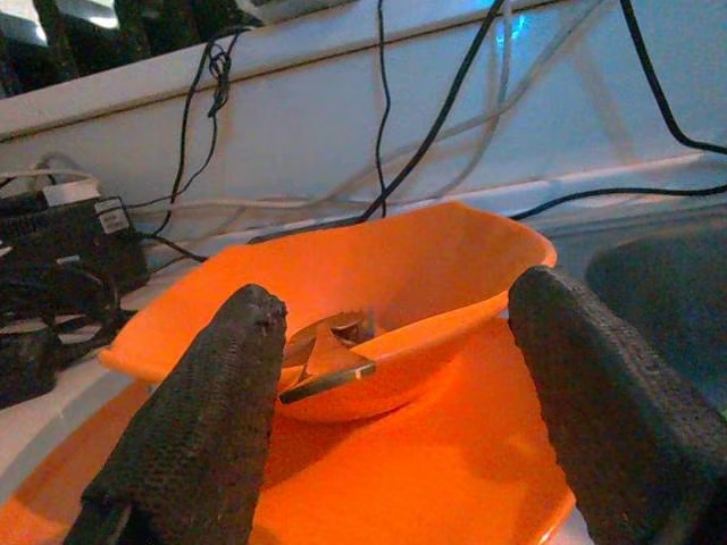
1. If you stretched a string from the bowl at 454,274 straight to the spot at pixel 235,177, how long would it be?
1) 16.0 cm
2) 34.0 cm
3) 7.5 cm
2) 34.0 cm
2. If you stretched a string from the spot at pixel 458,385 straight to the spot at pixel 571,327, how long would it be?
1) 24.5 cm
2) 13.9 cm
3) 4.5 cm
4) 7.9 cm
2) 13.9 cm
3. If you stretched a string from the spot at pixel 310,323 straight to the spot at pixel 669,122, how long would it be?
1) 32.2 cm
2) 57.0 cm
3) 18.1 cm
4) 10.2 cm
1) 32.2 cm
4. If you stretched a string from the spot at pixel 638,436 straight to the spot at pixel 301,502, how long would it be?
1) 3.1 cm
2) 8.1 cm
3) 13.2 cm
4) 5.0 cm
3) 13.2 cm
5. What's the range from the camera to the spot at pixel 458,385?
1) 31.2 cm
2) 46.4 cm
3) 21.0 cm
3) 21.0 cm
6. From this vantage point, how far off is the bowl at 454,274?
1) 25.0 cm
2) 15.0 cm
1) 25.0 cm
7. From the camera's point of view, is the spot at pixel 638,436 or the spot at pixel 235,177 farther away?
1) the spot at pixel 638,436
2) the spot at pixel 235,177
2) the spot at pixel 235,177
